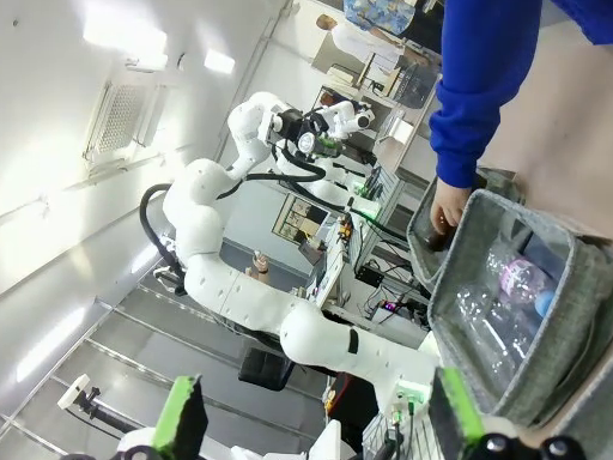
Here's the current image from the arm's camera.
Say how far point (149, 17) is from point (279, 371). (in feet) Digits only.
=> 9.7
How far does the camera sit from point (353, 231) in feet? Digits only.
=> 9.2
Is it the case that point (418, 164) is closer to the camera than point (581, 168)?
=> No.
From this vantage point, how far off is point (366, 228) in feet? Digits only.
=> 7.6
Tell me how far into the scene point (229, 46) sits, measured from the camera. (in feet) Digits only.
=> 14.1
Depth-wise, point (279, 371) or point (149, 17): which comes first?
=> point (149, 17)
